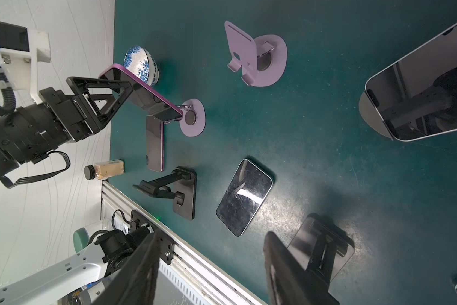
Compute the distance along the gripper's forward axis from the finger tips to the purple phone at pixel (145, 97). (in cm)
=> 26.2 cm or so.
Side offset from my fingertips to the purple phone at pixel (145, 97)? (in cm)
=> Just about 11.7 cm left.
